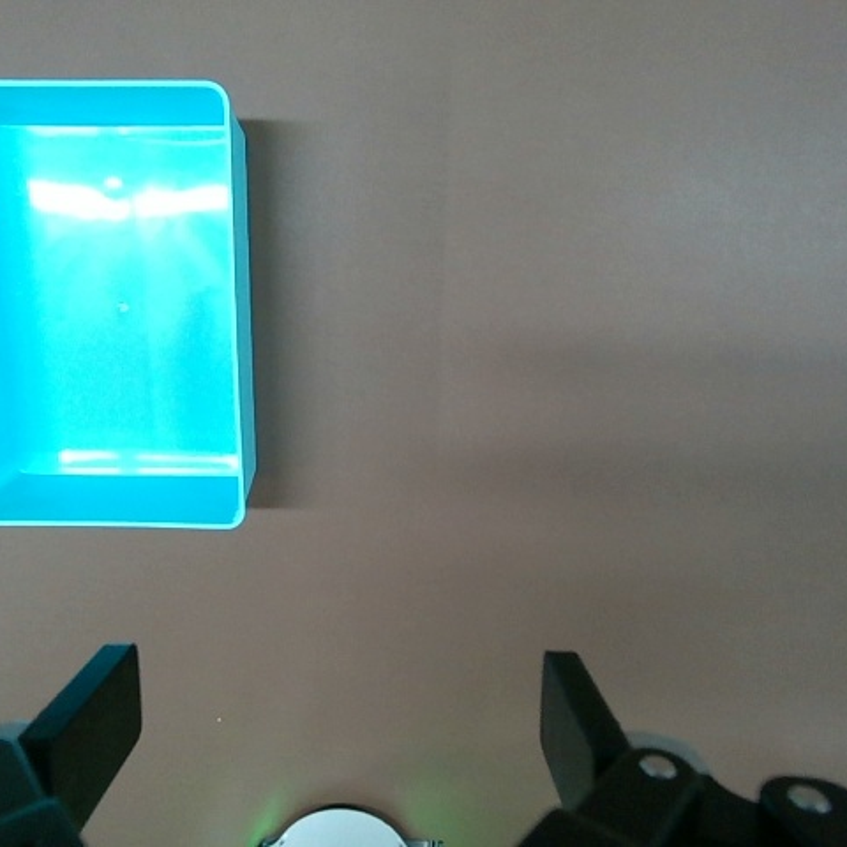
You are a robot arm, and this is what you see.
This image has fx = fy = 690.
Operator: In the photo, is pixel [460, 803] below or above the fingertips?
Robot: below
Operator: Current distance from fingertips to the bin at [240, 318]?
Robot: 40.5 cm
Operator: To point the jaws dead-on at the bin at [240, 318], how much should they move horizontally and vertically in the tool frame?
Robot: 10.1 cm to the left, 11.7 cm up
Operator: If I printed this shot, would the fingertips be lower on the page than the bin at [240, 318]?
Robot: yes
